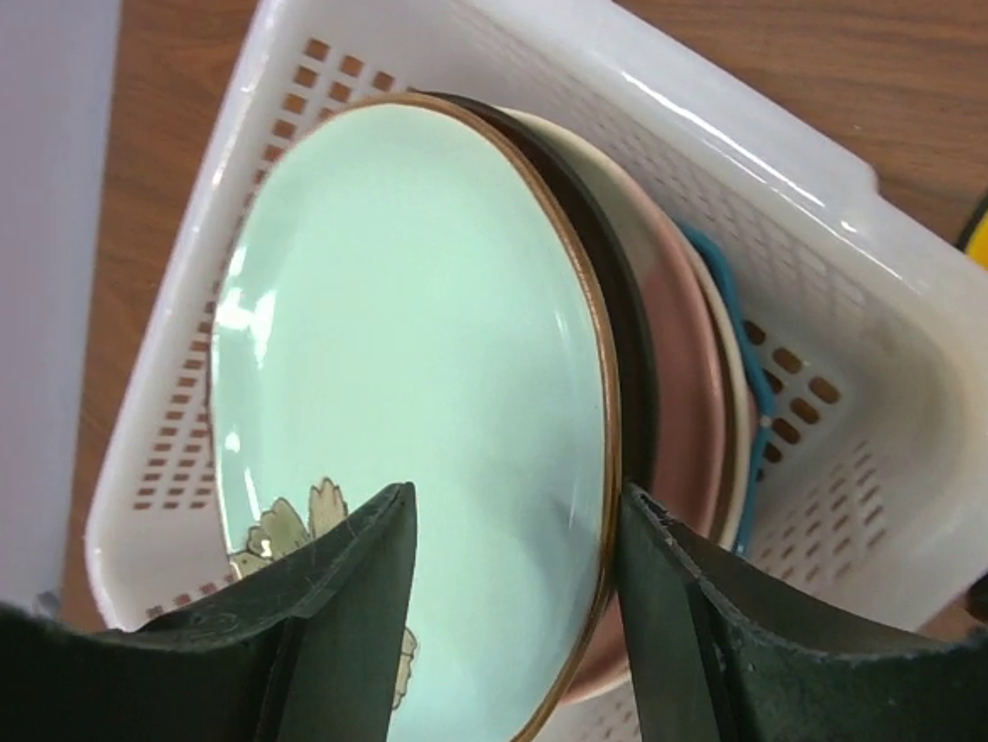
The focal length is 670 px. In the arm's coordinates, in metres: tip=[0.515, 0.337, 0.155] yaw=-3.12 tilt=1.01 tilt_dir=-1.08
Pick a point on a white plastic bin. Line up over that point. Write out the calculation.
White plastic bin: pixel (902, 474)
Where the gripper would land: (541, 489)
Gap right in the picture ≈ 0.072 m
Gap up in the picture ≈ 0.005 m
Picture right, in the arm's axes = (cos(yaw), sin(yaw)) = (cos(-3.12), sin(-3.12)) = (-1.000, -0.022)
Picture up, in the arm's axes = (-sin(yaw), cos(yaw)) = (0.022, -1.000)
Move = gap right × picture right + gap up × picture up = 0.072 × (-1.000, -0.022) + 0.005 × (0.022, -1.000) = (-0.072, -0.007) m
Goal = tip + move = (0.515, 0.337) + (-0.072, -0.007) = (0.443, 0.330) m
Length of the move = √((-0.072)² + (-0.007)²) = 0.072 m
Lined up before moving (within 0.02 m)? 0.072 ≥ 0.02, so no
